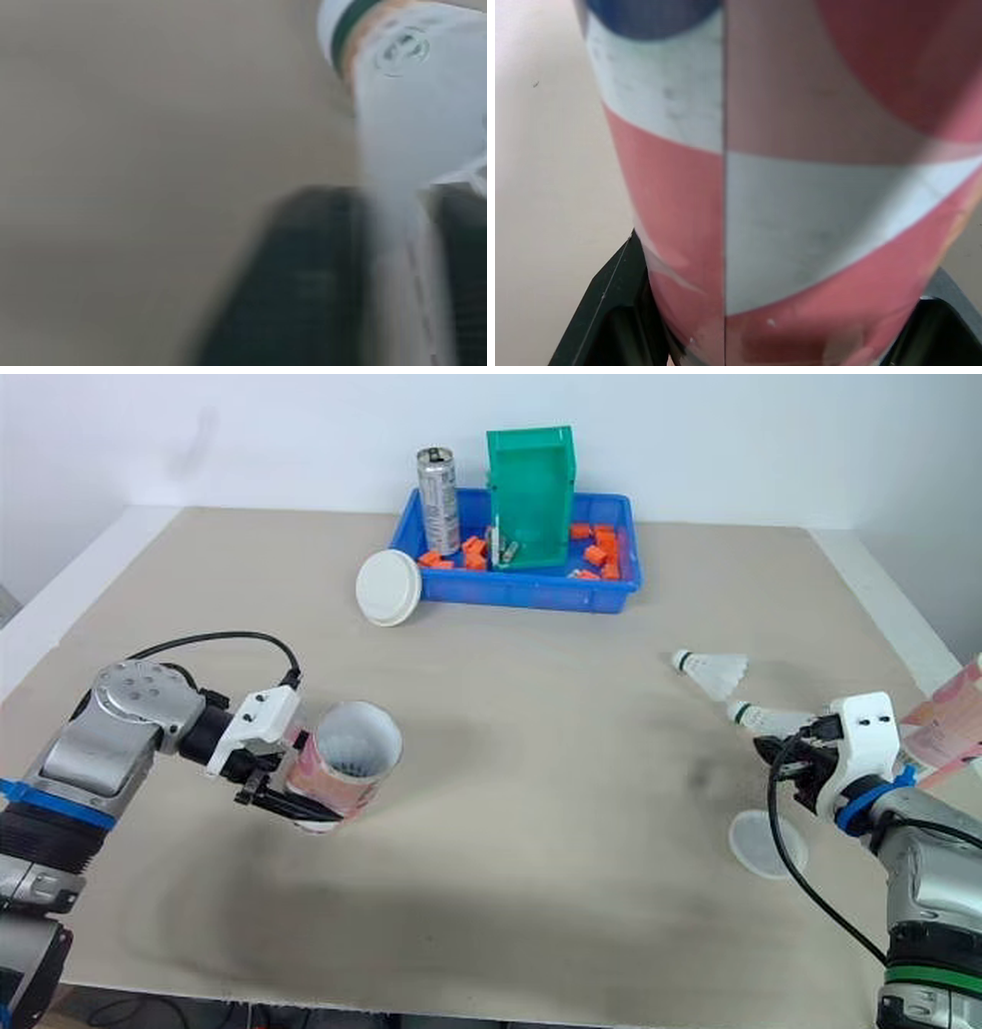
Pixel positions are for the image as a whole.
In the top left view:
In this image, the depth of the point at 240,17 is roughly 6.4in.
In this image, the depth of the point at 285,79 is roughly 5.9in.
The straight-line distance between the point at 392,240 and the point at 407,70 is 1.5in.
The point at 407,70 sits 4.7in from the camera.
Measured from the camera, the point at 261,35 is 6.3in away.
The distance from the camera to the point at 426,210 comes out to 3.5in.
